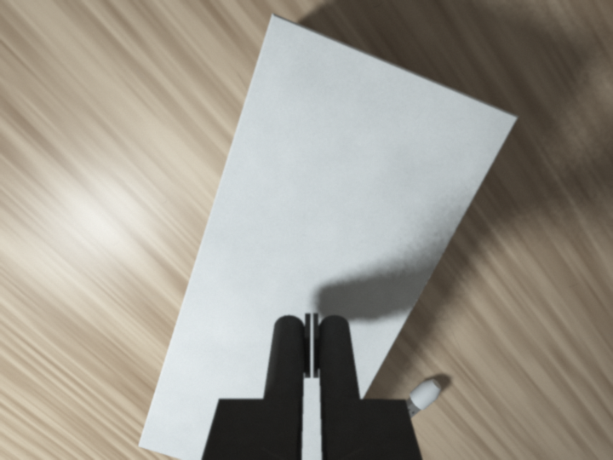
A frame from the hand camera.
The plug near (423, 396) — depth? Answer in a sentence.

From the lens, the plug near (423, 396) is about 25.2 cm away.

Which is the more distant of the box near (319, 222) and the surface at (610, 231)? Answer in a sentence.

Comparing how far the box near (319, 222) and the surface at (610, 231) are from the camera, the farther is the surface at (610, 231).

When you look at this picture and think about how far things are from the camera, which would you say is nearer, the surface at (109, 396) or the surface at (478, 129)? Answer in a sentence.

Measured from the camera, the closer of the surface at (109, 396) and the surface at (478, 129) is the surface at (478, 129).

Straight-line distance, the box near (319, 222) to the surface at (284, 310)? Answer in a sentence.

The estimated distance from the surface at (284, 310) to the box near (319, 222) is 4.6 cm.

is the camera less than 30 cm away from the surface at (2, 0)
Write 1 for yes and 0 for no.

1

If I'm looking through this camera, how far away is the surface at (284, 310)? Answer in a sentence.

The z-distance from the camera to the surface at (284, 310) is 18.4 cm.

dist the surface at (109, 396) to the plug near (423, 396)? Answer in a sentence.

The 3D distance between the surface at (109, 396) and the plug near (423, 396) comes to 21.1 cm.

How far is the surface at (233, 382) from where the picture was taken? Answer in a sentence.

Along the camera's viewing axis, the surface at (233, 382) is 19.9 cm out.

